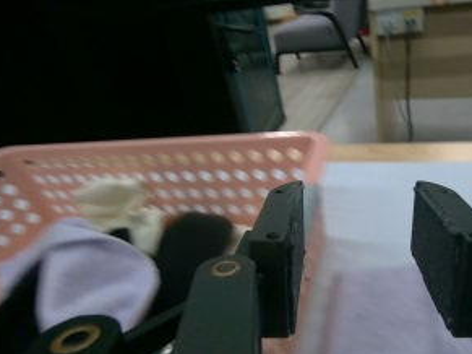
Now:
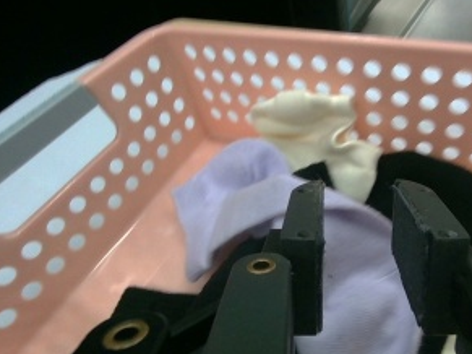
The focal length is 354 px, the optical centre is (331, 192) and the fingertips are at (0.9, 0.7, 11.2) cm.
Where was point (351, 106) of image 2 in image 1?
[143, 186]
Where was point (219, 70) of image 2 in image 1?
[54, 176]
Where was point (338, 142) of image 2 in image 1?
[134, 211]
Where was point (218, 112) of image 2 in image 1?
[58, 207]
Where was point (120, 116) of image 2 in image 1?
out of view
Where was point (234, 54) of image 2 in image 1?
[61, 162]
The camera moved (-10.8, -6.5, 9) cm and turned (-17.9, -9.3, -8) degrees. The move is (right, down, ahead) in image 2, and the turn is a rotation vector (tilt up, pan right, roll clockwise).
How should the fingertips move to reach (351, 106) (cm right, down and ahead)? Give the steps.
Same point in image 1: (143, 186)
Lens distortion: small
With the camera's turn undone = (143, 186) rotated by (17.9, 9.3, 8) degrees = (212, 53)
Parallax in x = 212 - 351 = -139 px
Pixels from centre = 212 - 331 = -119 px
Depth = (focal length × move right - pixels from centre × move ahead) / parallax = (354 × (-10.8) - (-119) × 9) / (-139) = (-3823.2 - (-1071)) / (-139) = -2752.2 / (-139) = 19.8 cm
Right of the camera = (x - centre x) × depth / focal length = (351 - 331) × 19.8 / 354 = 1.1 cm
Down from the camera = (y - centre y) × depth / focal length = (106 - 192) × 19.8 / 354 = -4.8 cm
From the fingertips = (right, down, depth) - fingertips = (1.1, -4.8, 19.8) - (0.9, 0.7, 11.2) = (0.2, -5.5, 8.6) cm
Is that point where the fingertips would close? no
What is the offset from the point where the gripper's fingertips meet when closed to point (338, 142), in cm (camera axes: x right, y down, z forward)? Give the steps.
Same point in image 1: (134, 211)
Lens distortion: small
With the camera's turn undone = (134, 211) rotated by (17.9, 9.3, 8) degrees = (204, 78)
Parallax in x = 204 - 338 = -134 px
Pixels from centre = 204 - 331 = -127 px
Depth = (focal length × move right - pixels from centre × move ahead) / parallax = (354 × (-10.8) - (-127) × 9) / (-134) = (-3823.2 - (-1143)) / (-134) = -2680.2 / (-134) = 20.0 cm
Right of the camera = (x - centre x) × depth / focal length = (338 - 331) × 20.0 / 354 = 0.4 cm
Down from the camera = (y - centre y) × depth / focal length = (142 - 192) × 20.0 / 354 = -2.8 cm
From the fingertips = (right, down, depth) - fingertips = (0.4, -2.8, 20.0) - (0.9, 0.7, 11.2) = (-0.5, -3.5, 8.8) cm
Is that point where the fingertips would close? no
